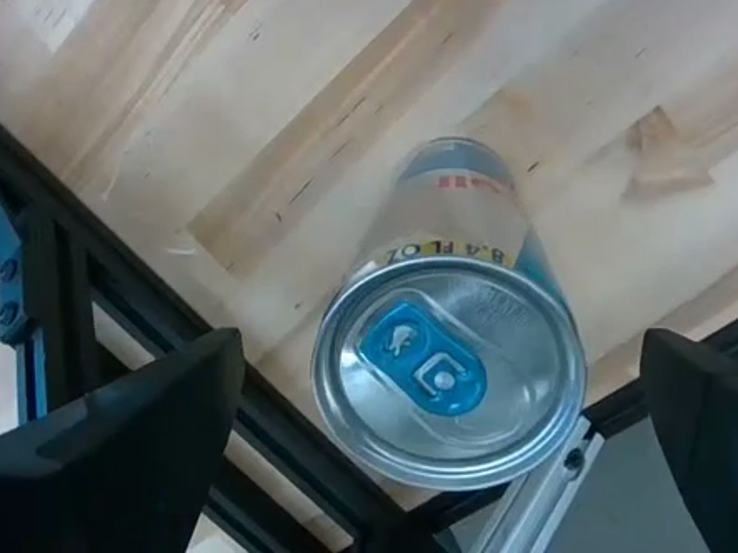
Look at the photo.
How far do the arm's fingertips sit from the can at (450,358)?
Around 1.4 cm to the can at (450,358).

